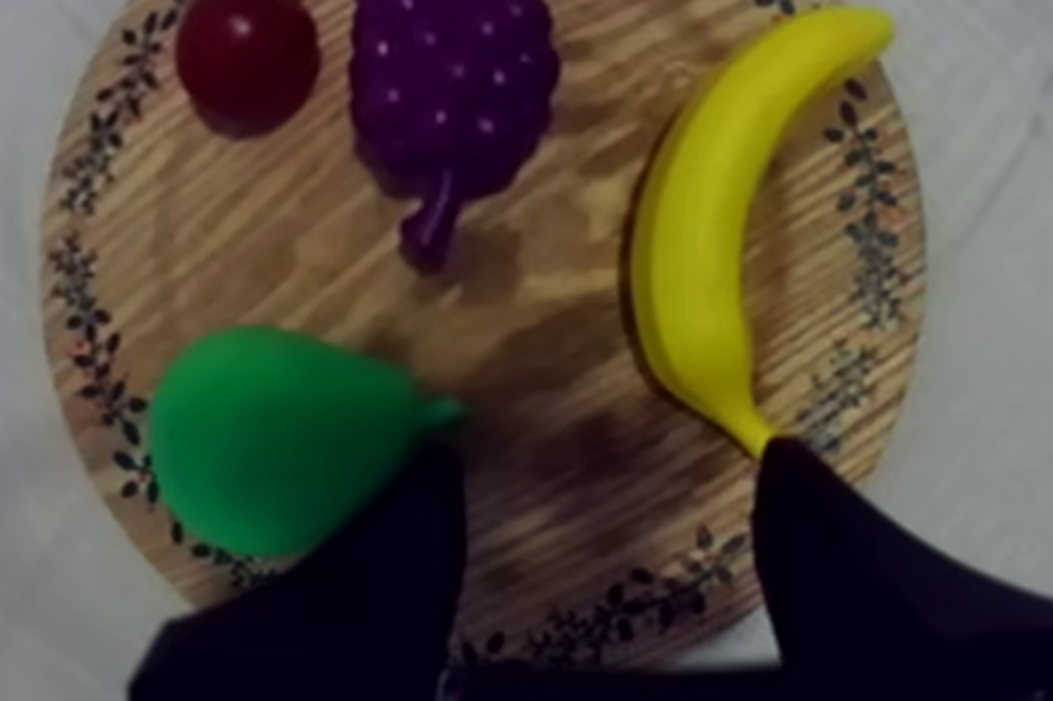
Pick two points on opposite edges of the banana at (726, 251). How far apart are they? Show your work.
Actual size ≈ 13.4 cm
Endpoints: (683, 405), (793, 17)
Apparent size = √((793 − 683)² + (405 − 17)²) = 403 px
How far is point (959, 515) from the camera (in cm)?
27.3
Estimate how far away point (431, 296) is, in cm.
27.1
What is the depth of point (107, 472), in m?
0.245
